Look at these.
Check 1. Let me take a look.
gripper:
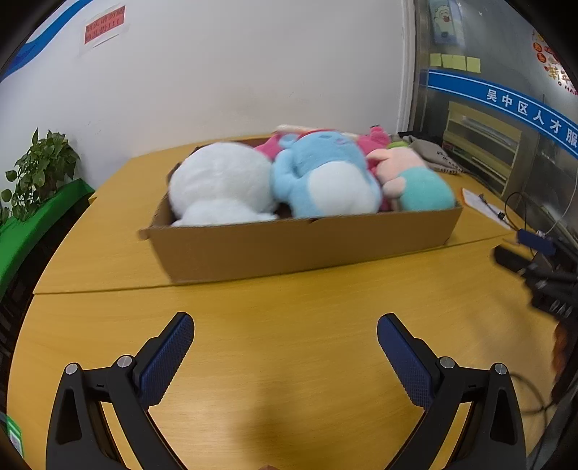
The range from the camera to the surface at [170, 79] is 65.8 centimeters.
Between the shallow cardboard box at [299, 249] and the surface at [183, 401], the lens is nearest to the surface at [183, 401].
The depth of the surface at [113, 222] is 37.5 centimeters.
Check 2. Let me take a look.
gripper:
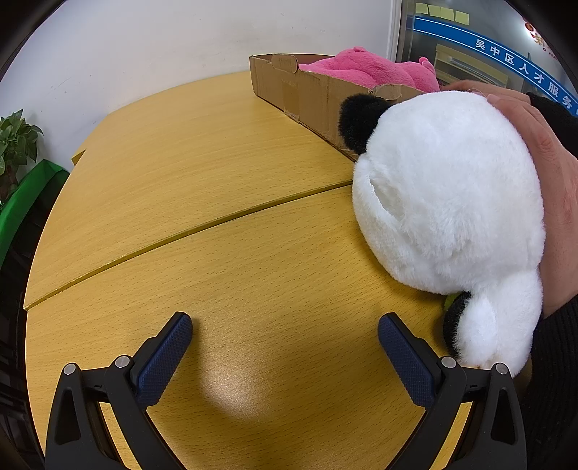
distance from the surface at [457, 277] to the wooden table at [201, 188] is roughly 19.9 centimeters
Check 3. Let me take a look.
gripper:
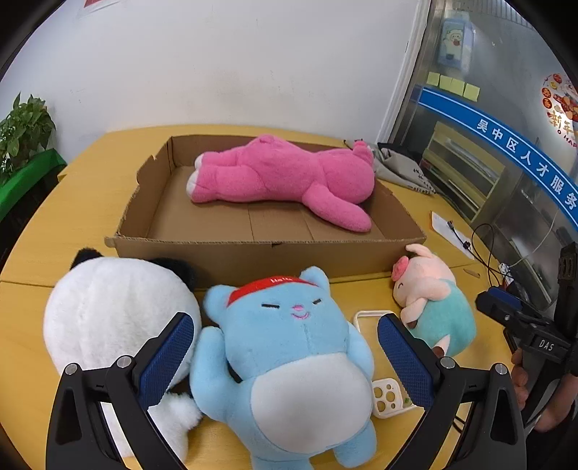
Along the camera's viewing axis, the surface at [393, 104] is 84.7 centimeters out.
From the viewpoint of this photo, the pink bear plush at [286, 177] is 39.7 centimeters away.
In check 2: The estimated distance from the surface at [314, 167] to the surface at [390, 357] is 17.1 centimeters.
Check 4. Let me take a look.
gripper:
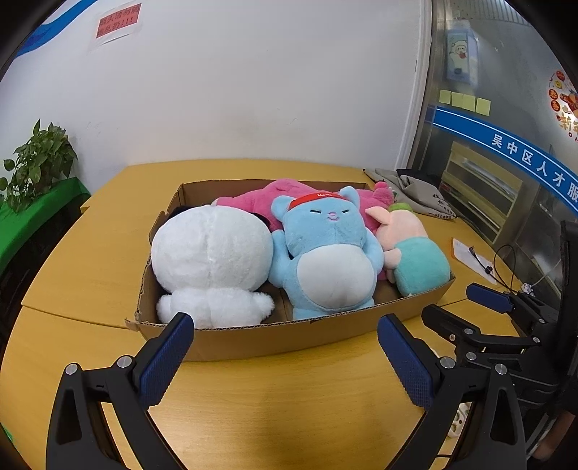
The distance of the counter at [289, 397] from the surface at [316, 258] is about 17.2 centimeters.
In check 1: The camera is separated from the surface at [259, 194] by 27.8 centimeters.
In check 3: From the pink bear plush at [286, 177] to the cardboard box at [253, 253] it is 20.9 centimeters.
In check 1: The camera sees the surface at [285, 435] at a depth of 13.5 centimeters.
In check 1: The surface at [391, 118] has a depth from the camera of 84.1 centimeters.
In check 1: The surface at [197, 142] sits 89.4 centimeters from the camera.
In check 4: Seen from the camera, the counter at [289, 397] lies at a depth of 21.7 centimeters.
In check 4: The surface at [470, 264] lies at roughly 46.5 centimeters from the camera.
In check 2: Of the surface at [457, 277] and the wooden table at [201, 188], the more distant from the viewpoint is the wooden table at [201, 188].
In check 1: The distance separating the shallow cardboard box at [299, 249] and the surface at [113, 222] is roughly 41.3 centimeters.
